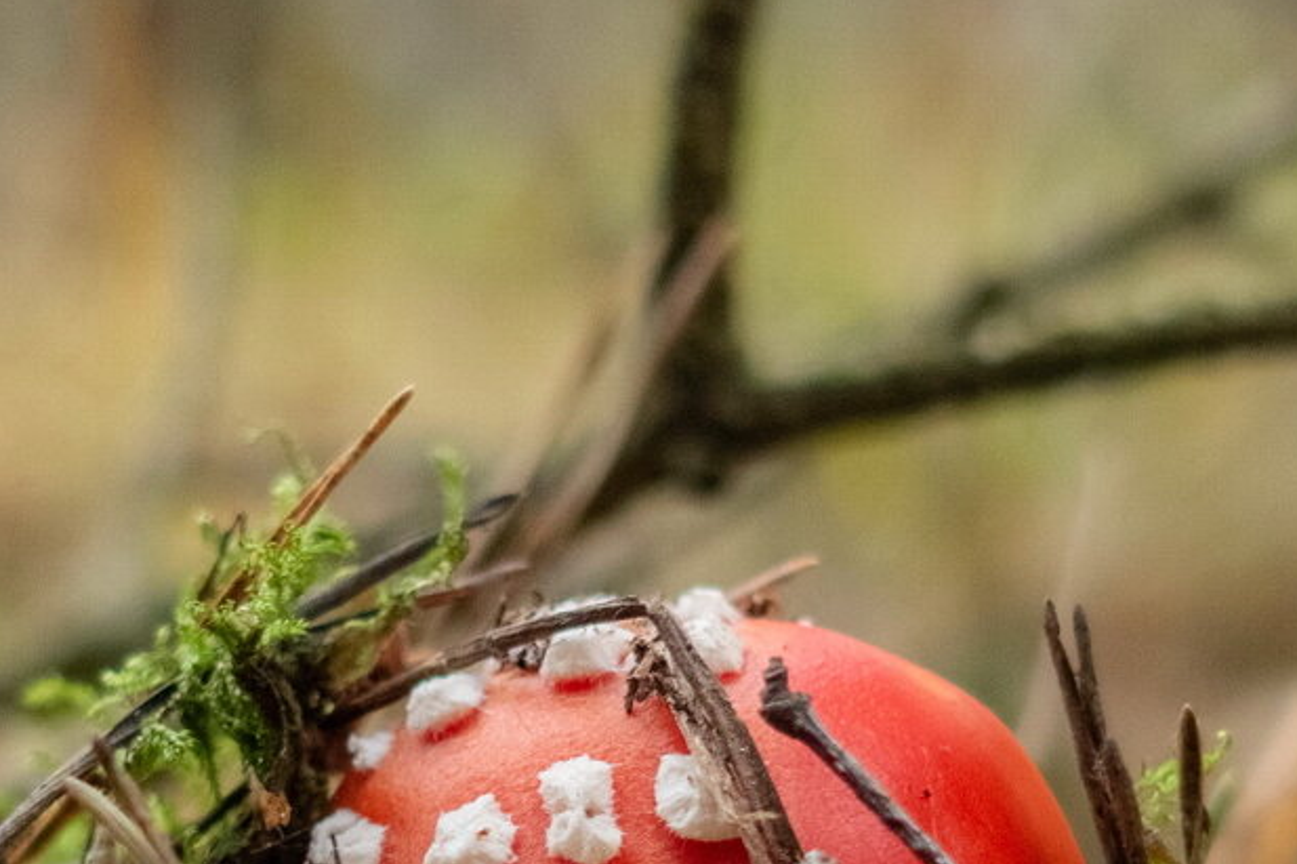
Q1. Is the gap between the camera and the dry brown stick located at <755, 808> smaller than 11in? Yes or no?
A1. Yes

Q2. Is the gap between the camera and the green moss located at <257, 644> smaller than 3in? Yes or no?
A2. No

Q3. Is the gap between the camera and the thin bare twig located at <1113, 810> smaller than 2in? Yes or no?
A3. No

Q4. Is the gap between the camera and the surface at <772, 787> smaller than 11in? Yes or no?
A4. Yes

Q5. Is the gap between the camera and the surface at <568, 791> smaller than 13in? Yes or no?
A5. Yes

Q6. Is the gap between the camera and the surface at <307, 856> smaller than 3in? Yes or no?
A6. No

